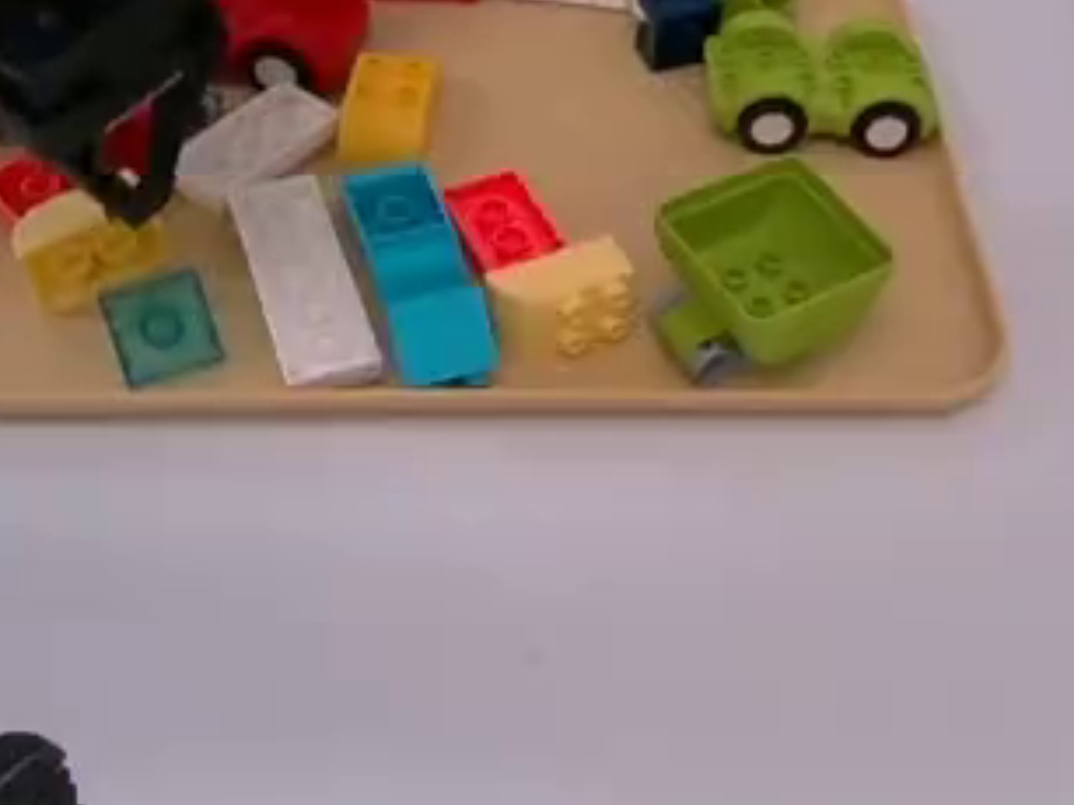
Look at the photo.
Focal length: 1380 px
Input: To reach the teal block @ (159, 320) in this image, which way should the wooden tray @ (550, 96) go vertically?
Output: down
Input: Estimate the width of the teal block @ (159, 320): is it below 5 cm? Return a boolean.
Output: true
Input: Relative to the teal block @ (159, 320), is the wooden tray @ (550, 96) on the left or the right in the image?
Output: right
